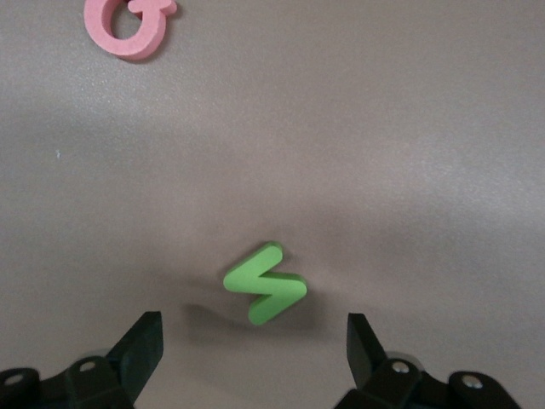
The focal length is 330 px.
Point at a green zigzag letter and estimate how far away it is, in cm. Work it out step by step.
Pixel: (283, 289)
Opposite edges: (247, 258), (283, 311)
Apparent size = √((283 - 247)² + (311 - 258)²) = 64 px
Physical size ≈ 3.1 cm
Distance = focal length × physical size / apparent size = 330 × 3.1 / 64 = 16.0 cm
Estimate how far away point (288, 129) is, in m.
0.155
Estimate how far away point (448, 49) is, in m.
0.150
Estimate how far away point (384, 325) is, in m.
0.168
